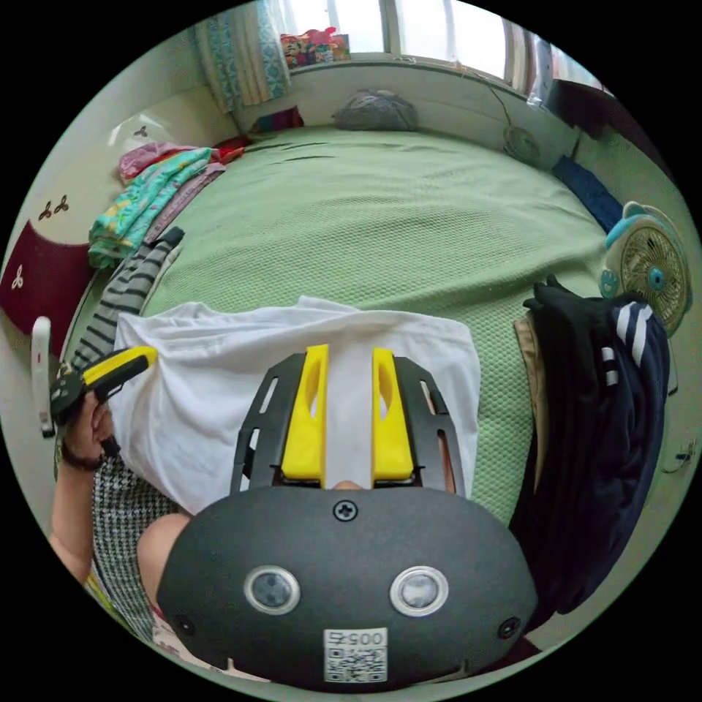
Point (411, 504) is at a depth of 4.5 cm.
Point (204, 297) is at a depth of 27.1 cm.
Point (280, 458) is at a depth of 6.2 cm.
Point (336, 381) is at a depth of 21.1 cm.
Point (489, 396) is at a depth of 19.2 cm.
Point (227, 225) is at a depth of 34.2 cm.
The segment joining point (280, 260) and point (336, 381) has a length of 20.5 cm.
